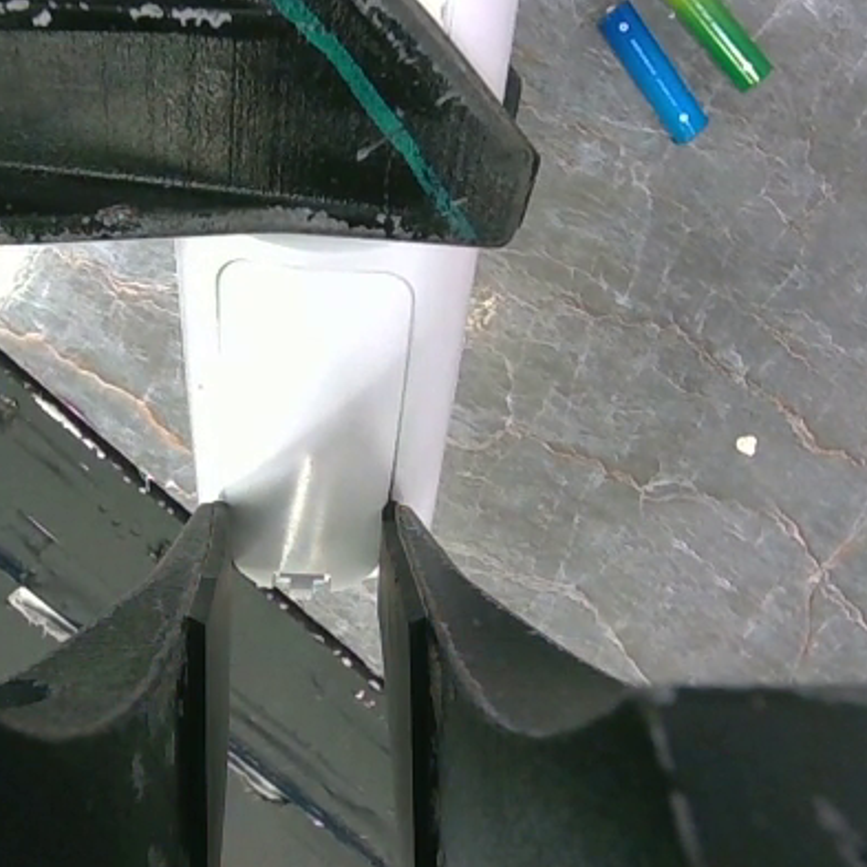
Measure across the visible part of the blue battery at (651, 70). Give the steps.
Physical size ≈ 4.3 cm
Endpoints: (611, 9), (695, 136)
Apparent size = √((695 - 611)² + (136 - 9)²) = 152 px
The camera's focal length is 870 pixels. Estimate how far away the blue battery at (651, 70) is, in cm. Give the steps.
Depth = focal length × physical size / apparent size = 870 × 4.3 / 152 = 24.6 cm
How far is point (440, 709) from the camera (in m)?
0.077
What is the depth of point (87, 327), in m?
0.285
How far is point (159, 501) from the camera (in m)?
0.303
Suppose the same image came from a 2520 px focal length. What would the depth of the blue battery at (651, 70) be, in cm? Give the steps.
Depth = focal length × physical size / apparent size = 2520 × 4.3 / 152 = 71.3 cm
